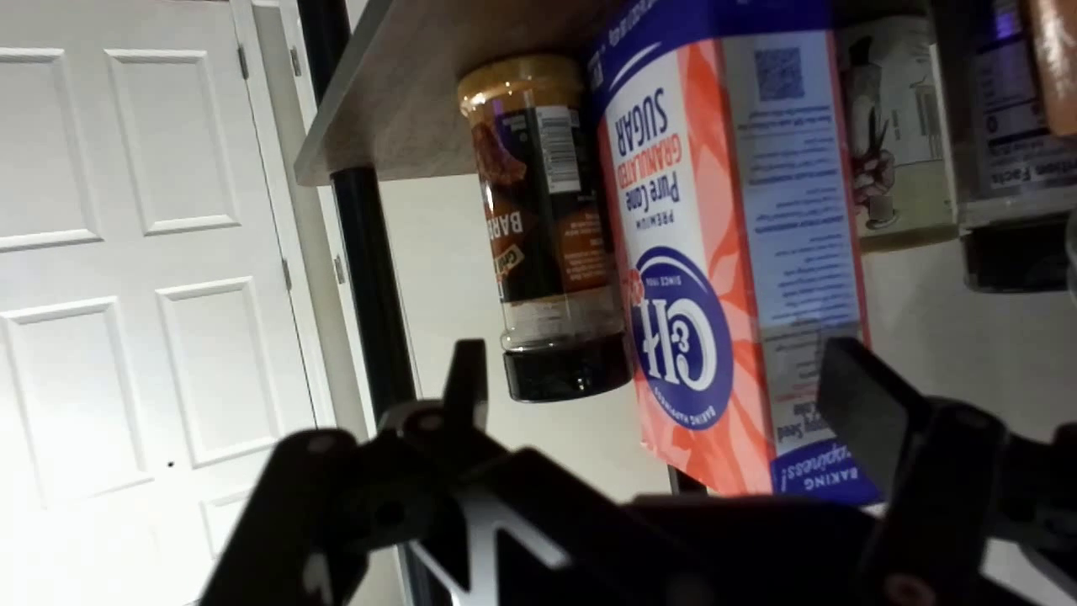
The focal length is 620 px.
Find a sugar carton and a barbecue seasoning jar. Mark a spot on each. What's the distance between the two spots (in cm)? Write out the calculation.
Sugar carton: pixel (712, 70), depth ≈ 17.9 cm
Barbecue seasoning jar: pixel (562, 339), depth ≈ 24.9 cm
Offset across the image ≈ 9.2 cm
Depth offset = 24.9 - 17.9 = 7.0 cm
Straight-line distance = √(offset across the image² + depth offset²) = √(9.2² + 7.0²) = 11.6 cm
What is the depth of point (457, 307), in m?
1.382
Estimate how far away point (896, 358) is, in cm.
48.9
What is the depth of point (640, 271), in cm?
22.7
